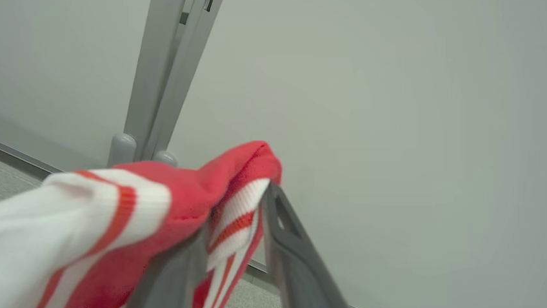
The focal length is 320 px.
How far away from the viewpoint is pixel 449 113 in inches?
16.95

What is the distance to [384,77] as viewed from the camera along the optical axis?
41.2cm

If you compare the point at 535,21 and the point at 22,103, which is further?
the point at 22,103

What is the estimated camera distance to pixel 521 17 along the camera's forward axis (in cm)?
36.5

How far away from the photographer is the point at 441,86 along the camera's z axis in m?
0.413

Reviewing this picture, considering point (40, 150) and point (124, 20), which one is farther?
point (40, 150)

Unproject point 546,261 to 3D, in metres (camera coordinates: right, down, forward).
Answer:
(0.432, 0.171, 0.554)

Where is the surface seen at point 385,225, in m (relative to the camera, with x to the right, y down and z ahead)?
(0.175, 0.114, 0.536)

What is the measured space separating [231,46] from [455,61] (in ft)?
0.851

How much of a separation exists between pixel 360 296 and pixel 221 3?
0.561 m

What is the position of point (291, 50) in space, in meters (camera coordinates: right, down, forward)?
(0.021, -0.127, 0.401)

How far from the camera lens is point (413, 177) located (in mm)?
485

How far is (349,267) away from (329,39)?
0.399 metres

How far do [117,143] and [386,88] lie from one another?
0.396 m

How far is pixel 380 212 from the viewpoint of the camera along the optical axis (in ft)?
1.715

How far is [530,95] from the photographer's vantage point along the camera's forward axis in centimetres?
41.2

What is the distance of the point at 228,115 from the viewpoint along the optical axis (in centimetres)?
45.4

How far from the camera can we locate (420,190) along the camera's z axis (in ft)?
1.626

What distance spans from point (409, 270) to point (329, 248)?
0.475ft

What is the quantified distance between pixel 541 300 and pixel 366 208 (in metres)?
0.380
